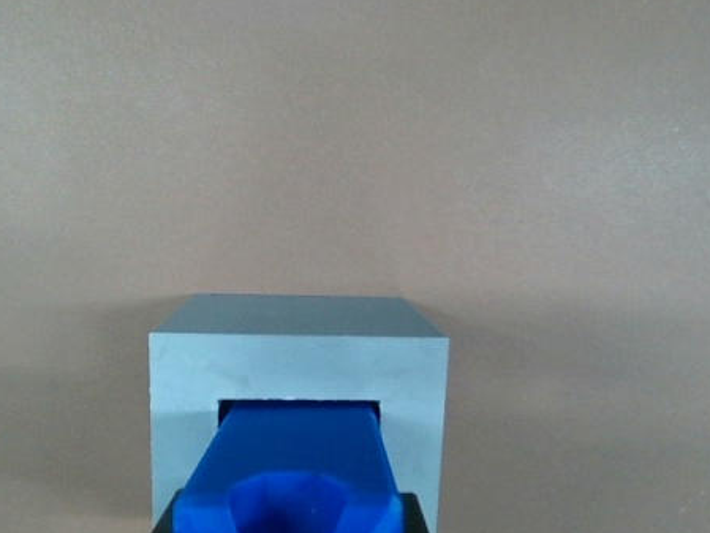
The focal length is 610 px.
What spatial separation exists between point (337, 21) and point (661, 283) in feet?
0.599

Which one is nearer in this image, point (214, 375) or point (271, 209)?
point (214, 375)

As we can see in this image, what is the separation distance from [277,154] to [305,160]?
0.47 inches

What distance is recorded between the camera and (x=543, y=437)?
0.913 ft

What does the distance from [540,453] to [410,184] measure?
0.138m

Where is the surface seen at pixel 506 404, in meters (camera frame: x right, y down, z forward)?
(0.069, 0.063, 0.275)

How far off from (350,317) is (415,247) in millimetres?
62

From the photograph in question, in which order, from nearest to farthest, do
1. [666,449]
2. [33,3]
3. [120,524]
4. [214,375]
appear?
[214,375]
[33,3]
[120,524]
[666,449]

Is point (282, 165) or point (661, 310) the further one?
point (661, 310)

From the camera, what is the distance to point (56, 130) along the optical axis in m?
0.244

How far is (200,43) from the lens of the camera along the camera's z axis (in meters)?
0.246

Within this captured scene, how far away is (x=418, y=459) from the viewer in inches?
7.54

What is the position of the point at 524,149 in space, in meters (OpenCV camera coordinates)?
(0.072, -0.050, 0.264)

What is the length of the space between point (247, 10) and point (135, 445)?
0.188 meters

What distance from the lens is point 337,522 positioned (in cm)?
13.2

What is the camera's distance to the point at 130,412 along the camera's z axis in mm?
258

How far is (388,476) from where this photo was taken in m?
0.140

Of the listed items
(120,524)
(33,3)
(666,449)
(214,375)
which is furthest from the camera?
(666,449)

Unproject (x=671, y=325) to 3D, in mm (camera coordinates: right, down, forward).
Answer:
(145, 27, 279)

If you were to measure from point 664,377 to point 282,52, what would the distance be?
0.223 meters

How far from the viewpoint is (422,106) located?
0.846 ft

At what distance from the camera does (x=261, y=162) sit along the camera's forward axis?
0.831 ft

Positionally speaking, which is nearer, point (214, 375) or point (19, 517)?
point (214, 375)
